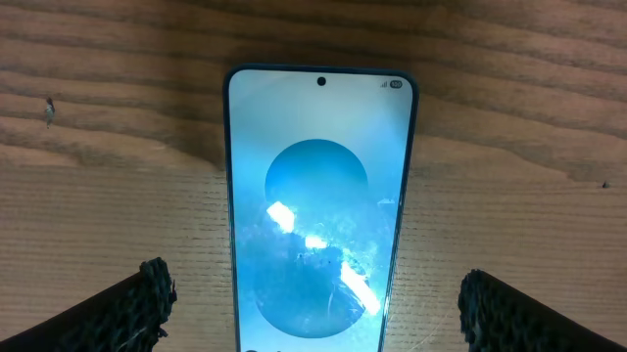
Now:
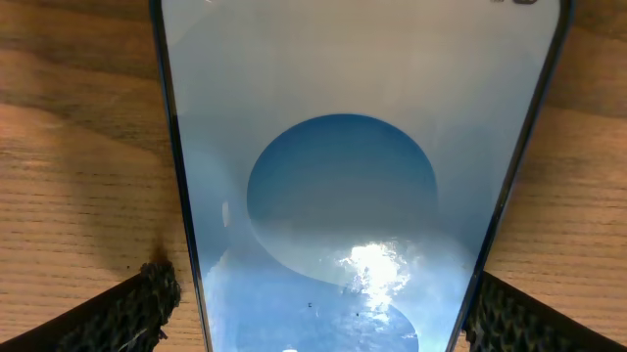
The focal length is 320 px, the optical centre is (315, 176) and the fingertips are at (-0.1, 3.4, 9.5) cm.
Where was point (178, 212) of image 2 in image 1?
[226, 198]
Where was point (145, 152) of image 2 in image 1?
[211, 163]
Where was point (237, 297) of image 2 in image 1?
[256, 251]
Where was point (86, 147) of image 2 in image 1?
[174, 160]
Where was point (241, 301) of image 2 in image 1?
[258, 254]
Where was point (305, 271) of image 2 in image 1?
[296, 232]
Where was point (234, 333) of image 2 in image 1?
[253, 279]
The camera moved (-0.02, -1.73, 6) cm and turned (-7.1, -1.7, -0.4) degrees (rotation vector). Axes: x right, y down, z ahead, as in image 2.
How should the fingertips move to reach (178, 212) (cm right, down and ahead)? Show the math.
Same point in image 1: (226, 198)
Lens distortion: small
Without the rotation = (226, 198) rotated by (7.1, 1.7, 0.4) degrees = (236, 158)
Disparity in x = 236 - 178 = 58 px
Pixels from centre = 236 - 315 = -79 px
Depth = (focal length * move right - pixels from centre * move ahead) / disparity = (320 * (-0.02) - (-79) * 6) / 58 = (-6.4 - (-474)) / 58 = 467.6 / 58 = 8.1 cm
Right of the camera = (x - centre x) * depth / focal length = (178 - 315) * 8.1 / 320 = -3.5 cm
Down from the camera = (y - centre y) * depth / focal length = (212 - 176) * 8.1 / 320 = 0.9 cm
Offset = (right, down, depth) - fingertips = (-3.5, 0.9, 8.1) - (-0.1, 3.4, 9.5) = (-3.4, -2.5, -1.4) cm
Between the fingers? no
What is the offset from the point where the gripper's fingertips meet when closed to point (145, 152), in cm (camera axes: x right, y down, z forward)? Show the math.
Same point in image 1: (211, 163)
Lens distortion: small
Without the rotation = (211, 163) rotated by (7.1, 1.7, 0.4) degrees = (220, 122)
Disparity in x = 220 - 145 = 75 px
Pixels from centre = 220 - 315 = -95 px
Depth = (focal length * move right - pixels from centre * move ahead) / disparity = (320 * (-0.02) - (-95) * 6) / 75 = (-6.4 - (-570)) / 75 = 563.6 / 75 = 7.5 cm
Right of the camera = (x - centre x) * depth / focal length = (145 - 315) * 7.5 / 320 = -4.0 cm
Down from the camera = (y - centre y) * depth / focal length = (152 - 176) * 7.5 / 320 = -0.6 cm
Offset = (right, down, depth) - fingertips = (-4.0, -0.6, 7.5) - (-0.1, 3.4, 9.5) = (-3.9, -4.0, -2.0) cm
Between the fingers? no
